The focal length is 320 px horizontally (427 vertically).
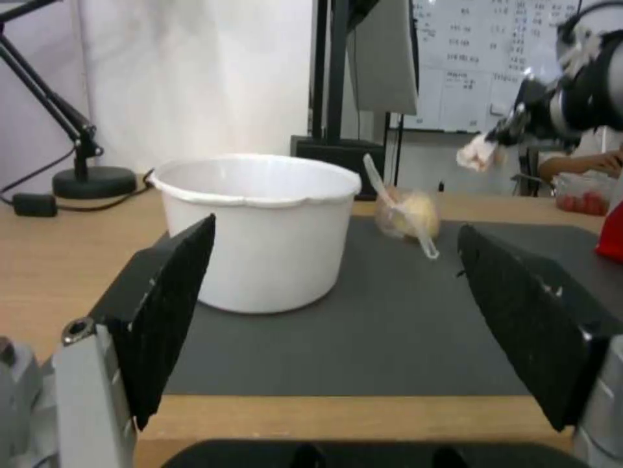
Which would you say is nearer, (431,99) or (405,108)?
(405,108)

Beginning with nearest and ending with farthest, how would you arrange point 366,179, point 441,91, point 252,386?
point 252,386
point 366,179
point 441,91

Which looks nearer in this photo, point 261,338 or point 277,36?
point 261,338

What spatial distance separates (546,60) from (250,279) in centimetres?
355.5

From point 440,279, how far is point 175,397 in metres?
0.322

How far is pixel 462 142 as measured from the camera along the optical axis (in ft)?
10.166

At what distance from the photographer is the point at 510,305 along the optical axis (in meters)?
0.097

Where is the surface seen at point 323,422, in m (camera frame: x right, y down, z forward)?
(0.009, 0.100, 0.222)

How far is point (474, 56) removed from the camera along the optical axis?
2.765m

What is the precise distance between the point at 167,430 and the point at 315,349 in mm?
125

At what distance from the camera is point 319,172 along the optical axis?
1.451 ft

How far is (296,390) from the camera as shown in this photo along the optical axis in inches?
9.54

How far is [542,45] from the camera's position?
278.4 cm

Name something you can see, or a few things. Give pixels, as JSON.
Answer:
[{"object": "tissue", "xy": [476, 153]}]

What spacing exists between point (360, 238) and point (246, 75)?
473 millimetres

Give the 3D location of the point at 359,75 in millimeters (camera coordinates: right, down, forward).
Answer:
(311, -759, 2002)

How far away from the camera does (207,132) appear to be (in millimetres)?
804

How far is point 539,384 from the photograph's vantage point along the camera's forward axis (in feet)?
0.285
